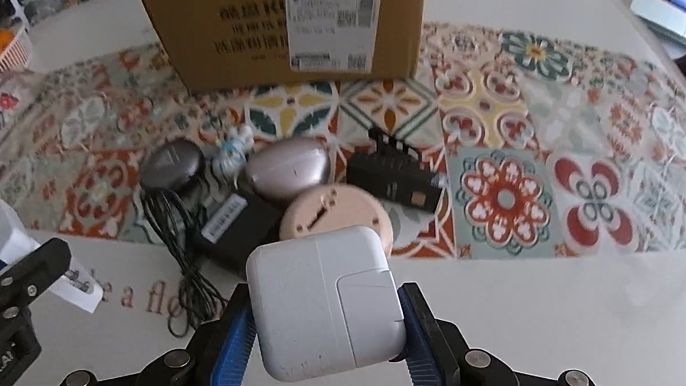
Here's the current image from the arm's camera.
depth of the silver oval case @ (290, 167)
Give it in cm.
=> Roughly 25.0 cm.
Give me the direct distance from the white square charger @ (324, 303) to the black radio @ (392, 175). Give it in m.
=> ~0.158 m
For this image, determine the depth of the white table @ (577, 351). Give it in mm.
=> The white table @ (577, 351) sits about 188 mm away.
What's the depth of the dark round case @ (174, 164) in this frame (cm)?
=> It's about 26.8 cm away.
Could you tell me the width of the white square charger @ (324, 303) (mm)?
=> Best guess: 43 mm.
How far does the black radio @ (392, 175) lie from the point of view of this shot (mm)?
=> It's roughly 242 mm from the lens.
